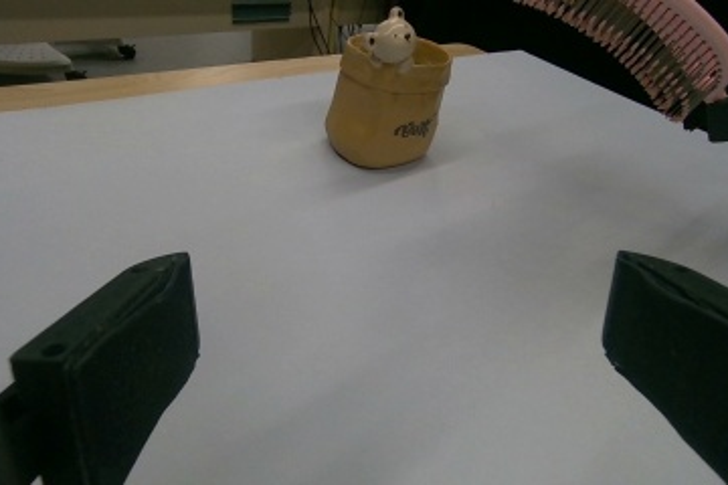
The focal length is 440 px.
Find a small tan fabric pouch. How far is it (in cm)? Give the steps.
Pixel: (385, 108)
Opposite edges: (338, 77), (440, 103)
Size in the image = sqrt((440 - 338)^2 + (103 - 77)^2) = 105 px
True size: about 7.4 cm
Distance from the camera = focal length * true size / size in the image = 440 * 7.4 / 105 = 31.0 cm
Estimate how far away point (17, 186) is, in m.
0.256
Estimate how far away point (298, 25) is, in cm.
154.1
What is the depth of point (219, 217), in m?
0.262
